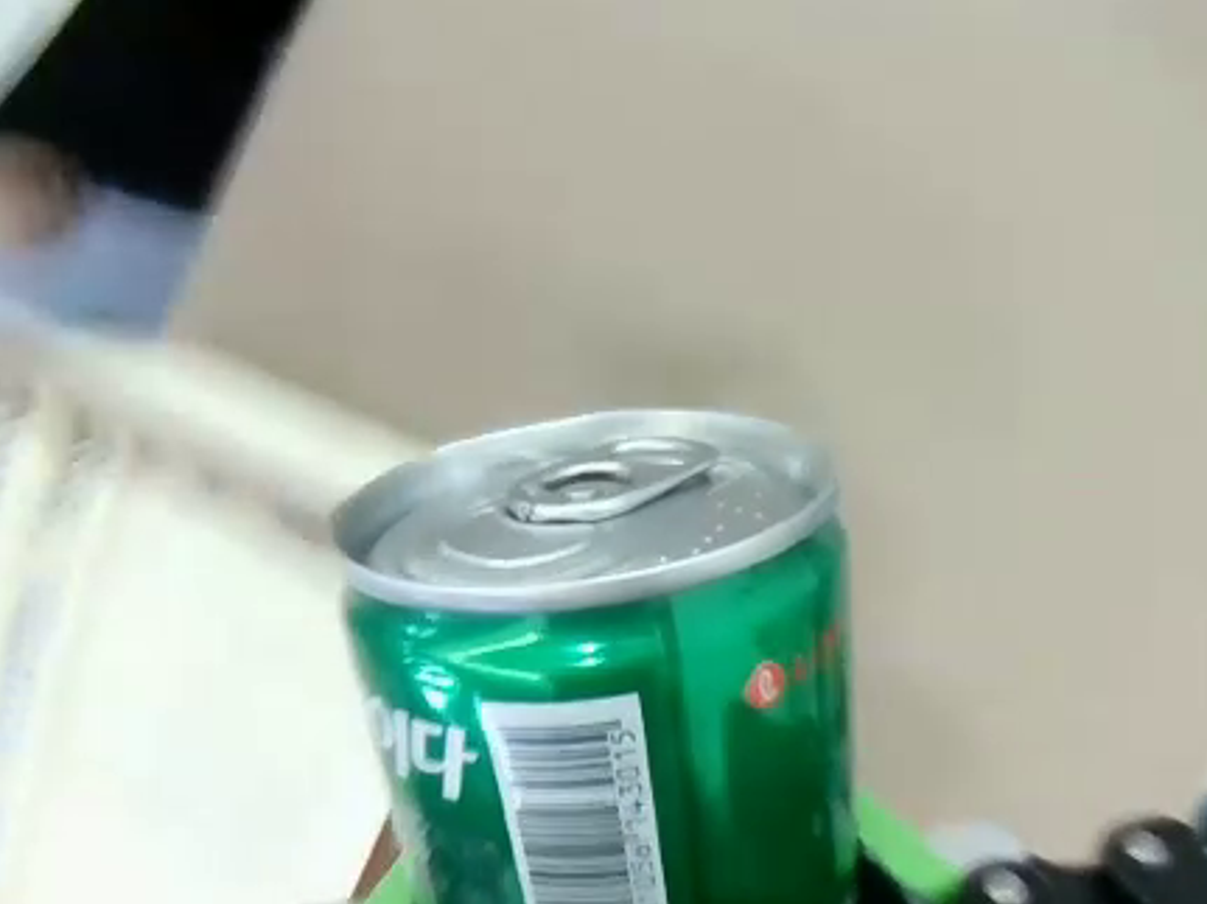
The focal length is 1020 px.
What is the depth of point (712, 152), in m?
0.462
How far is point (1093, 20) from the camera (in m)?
0.429
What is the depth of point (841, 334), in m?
0.459
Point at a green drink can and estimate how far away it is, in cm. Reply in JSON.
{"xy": [600, 622], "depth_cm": 9.1}
